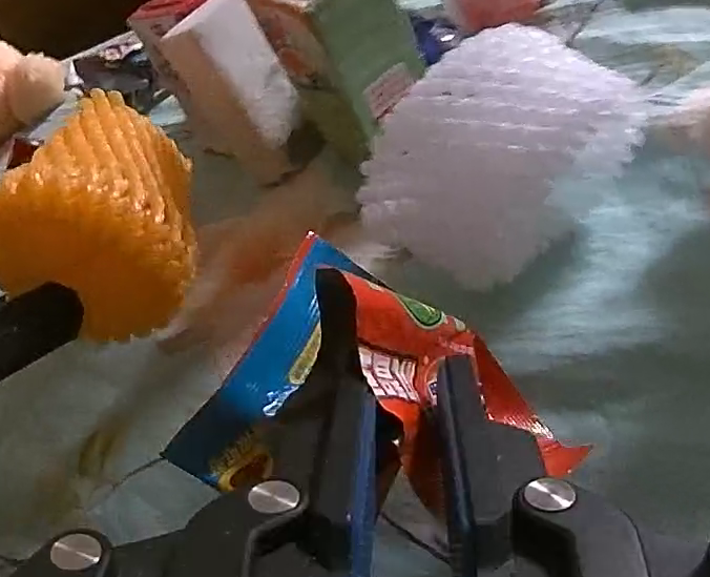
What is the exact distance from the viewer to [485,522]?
0.076 metres

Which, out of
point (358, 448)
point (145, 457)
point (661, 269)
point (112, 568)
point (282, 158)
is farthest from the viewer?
point (282, 158)

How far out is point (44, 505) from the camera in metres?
0.205

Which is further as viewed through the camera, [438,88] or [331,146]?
[331,146]

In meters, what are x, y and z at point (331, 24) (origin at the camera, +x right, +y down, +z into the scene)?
(-0.008, -0.077, 0.179)

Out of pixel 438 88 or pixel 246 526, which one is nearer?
pixel 246 526

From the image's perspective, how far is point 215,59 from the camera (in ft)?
0.741

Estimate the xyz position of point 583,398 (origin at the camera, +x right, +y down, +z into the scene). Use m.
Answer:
(0.054, 0.028, 0.149)

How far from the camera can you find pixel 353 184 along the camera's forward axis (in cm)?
24.2

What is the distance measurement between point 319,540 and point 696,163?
0.162 metres

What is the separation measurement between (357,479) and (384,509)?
0.073m

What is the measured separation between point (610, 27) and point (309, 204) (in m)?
0.144

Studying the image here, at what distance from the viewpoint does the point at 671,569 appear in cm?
6.7

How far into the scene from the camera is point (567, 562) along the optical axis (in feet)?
0.224

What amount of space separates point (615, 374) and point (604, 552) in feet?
0.292

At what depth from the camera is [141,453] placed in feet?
0.659

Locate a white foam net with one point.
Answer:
(498,157)

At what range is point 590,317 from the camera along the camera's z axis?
0.162 meters
